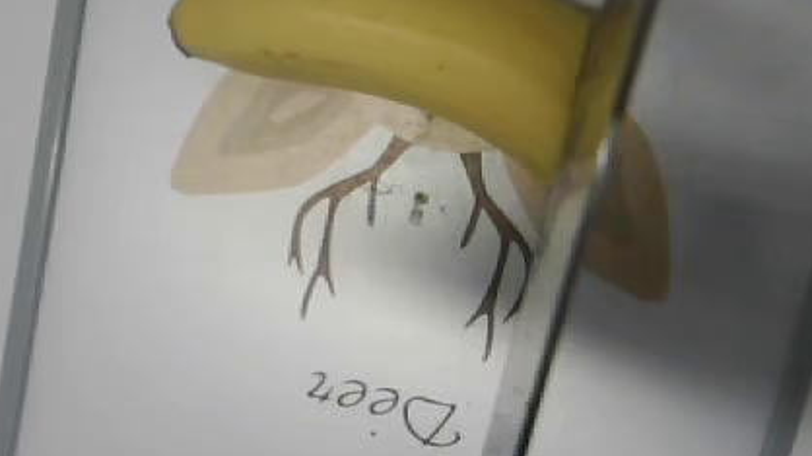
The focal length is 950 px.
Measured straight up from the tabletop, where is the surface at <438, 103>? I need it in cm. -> 2.9 centimetres
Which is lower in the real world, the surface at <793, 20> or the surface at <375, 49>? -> The surface at <793, 20>
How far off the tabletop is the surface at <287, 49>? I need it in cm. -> 3.1 centimetres
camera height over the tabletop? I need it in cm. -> 26.2 centimetres
